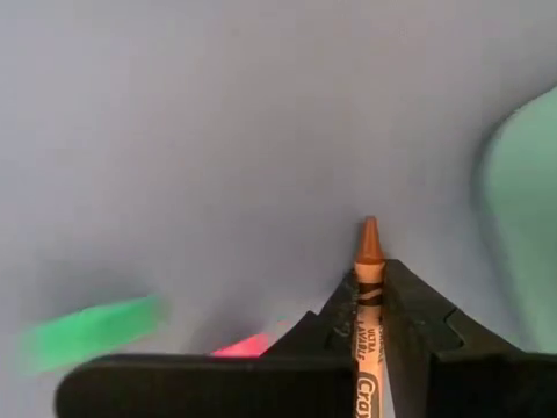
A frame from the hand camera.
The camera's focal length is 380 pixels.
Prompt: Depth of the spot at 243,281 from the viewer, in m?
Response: 0.101 metres

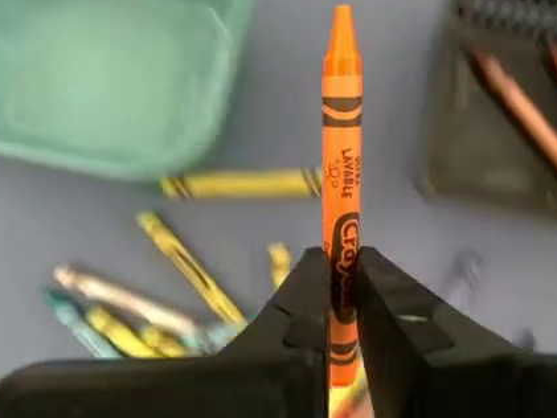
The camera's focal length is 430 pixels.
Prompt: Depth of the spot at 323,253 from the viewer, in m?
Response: 0.100 metres

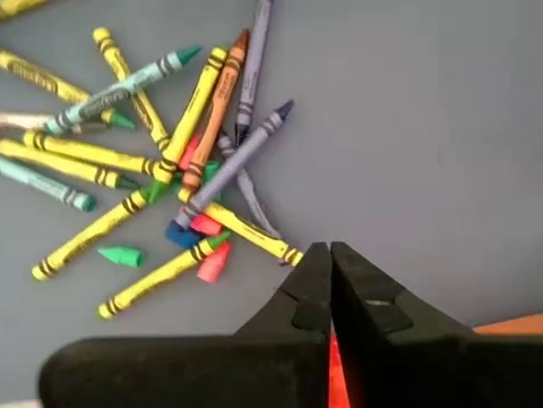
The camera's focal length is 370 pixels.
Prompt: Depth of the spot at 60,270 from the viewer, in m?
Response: 0.219 metres

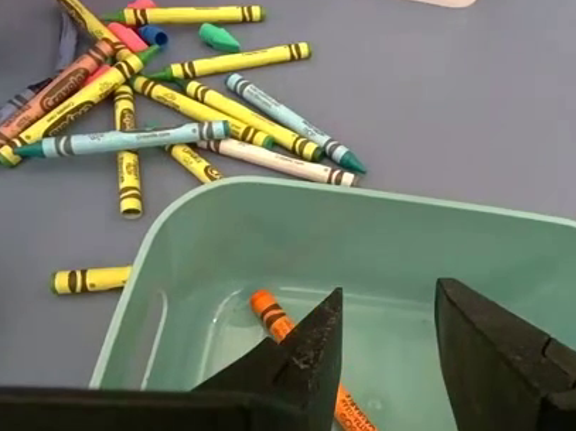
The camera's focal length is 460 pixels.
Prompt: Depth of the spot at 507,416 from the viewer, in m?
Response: 0.062 metres

